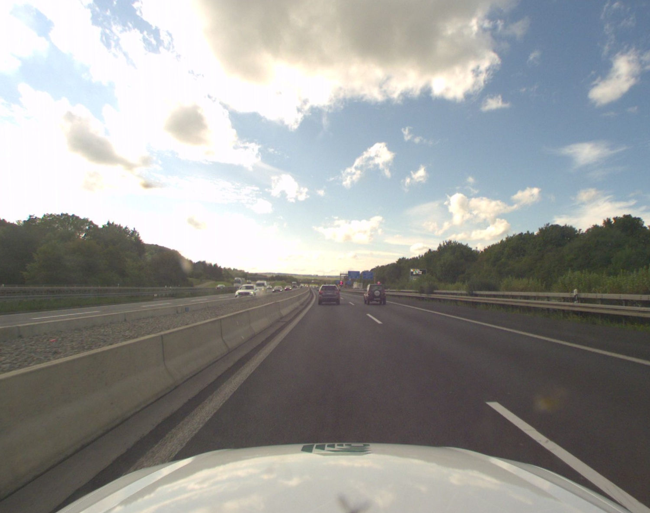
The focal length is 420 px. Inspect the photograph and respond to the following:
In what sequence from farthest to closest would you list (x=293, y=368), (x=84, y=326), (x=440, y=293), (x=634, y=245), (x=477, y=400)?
1. (x=634, y=245)
2. (x=440, y=293)
3. (x=84, y=326)
4. (x=293, y=368)
5. (x=477, y=400)

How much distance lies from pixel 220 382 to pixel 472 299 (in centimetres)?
2598

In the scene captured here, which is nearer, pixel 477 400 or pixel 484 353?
pixel 477 400

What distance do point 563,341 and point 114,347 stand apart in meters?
10.4

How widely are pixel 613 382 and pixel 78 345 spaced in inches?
320

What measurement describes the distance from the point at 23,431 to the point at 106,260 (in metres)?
82.9

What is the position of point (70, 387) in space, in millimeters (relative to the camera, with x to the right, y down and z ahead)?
(-2556, 1307, 4166)

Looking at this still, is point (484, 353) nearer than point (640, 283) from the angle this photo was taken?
Yes

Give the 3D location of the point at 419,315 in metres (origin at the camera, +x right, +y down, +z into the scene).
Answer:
(4.84, 3.00, 21.30)

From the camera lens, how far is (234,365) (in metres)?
8.01

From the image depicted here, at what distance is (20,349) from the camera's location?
581 centimetres

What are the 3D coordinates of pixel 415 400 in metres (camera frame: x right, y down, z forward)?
(1.21, 1.91, 5.47)

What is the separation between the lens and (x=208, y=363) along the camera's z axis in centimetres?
827

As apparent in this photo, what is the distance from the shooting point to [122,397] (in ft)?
16.6

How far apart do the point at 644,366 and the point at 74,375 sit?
28.9ft

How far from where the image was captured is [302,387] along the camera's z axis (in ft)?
20.8

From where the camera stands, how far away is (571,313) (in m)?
18.7

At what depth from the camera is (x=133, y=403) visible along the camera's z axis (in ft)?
16.9

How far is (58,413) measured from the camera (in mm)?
3938

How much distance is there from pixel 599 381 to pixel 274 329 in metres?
11.0

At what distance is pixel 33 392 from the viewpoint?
368cm

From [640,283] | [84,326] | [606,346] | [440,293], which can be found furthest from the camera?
[440,293]

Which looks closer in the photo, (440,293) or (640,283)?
(640,283)
